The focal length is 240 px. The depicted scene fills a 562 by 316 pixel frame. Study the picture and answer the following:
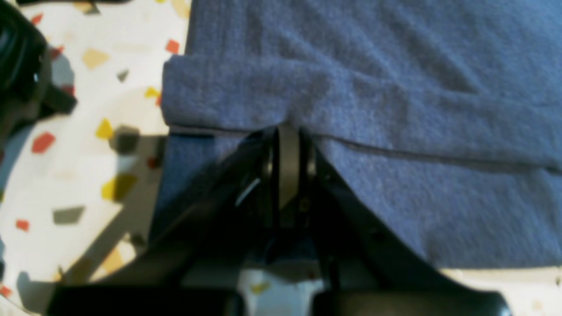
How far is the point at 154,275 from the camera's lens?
0.05 m

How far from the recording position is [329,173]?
90 millimetres

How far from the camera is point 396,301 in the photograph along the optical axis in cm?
4.0

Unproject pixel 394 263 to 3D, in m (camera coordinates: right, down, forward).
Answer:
(0.026, 0.024, 0.056)

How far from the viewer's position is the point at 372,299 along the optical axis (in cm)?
4.0

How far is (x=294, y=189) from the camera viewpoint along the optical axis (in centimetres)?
9.6

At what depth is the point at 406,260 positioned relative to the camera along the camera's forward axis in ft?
0.18

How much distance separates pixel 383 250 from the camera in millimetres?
59

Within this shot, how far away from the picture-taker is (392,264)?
55 mm

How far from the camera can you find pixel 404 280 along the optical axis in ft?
0.17
